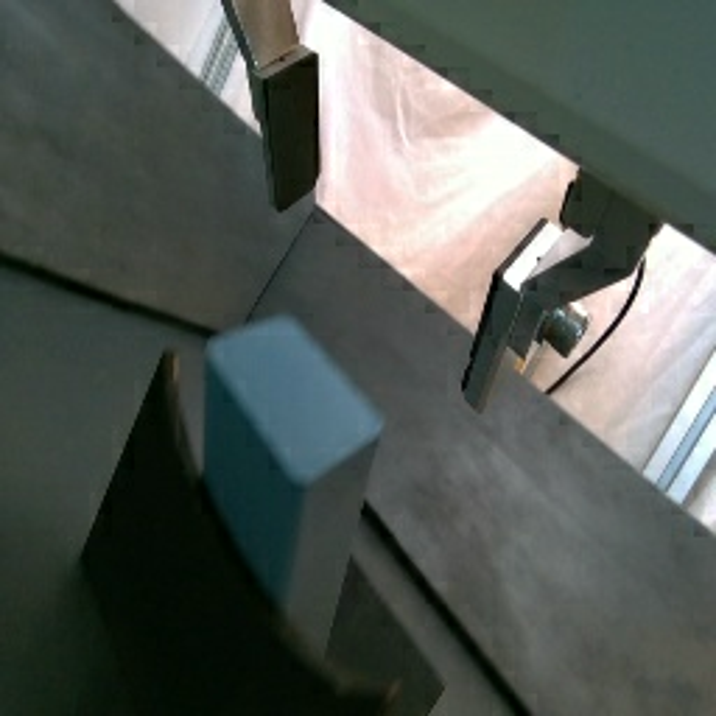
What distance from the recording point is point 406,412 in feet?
1.36

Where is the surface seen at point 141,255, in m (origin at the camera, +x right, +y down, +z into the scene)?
(-0.183, -0.069, 0.382)

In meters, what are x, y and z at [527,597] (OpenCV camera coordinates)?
(0.131, 0.131, 0.321)

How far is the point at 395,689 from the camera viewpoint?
0.11 m

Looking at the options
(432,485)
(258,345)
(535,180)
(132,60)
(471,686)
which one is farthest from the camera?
(535,180)

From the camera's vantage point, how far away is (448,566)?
0.33m

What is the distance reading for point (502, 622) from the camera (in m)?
0.31

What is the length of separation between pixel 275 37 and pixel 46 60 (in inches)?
12.14

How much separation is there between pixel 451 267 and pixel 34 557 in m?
0.53

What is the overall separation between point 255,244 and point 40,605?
0.39 m

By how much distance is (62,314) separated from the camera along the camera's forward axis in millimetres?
304

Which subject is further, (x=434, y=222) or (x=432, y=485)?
(x=434, y=222)

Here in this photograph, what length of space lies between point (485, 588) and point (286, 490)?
0.26 meters

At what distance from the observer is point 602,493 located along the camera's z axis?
369 mm

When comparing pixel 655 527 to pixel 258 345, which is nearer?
pixel 258 345

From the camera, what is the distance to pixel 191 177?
1.437 feet

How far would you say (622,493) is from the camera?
1.211ft

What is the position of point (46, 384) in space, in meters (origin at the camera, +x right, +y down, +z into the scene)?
(-0.168, 0.010, 0.240)

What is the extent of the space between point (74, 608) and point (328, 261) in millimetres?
423

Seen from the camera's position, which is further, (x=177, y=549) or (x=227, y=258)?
(x=227, y=258)

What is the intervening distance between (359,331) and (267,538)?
357 millimetres

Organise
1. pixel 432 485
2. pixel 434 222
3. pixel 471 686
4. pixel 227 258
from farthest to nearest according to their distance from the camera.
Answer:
pixel 434 222, pixel 227 258, pixel 432 485, pixel 471 686

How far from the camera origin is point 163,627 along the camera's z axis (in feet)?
0.48
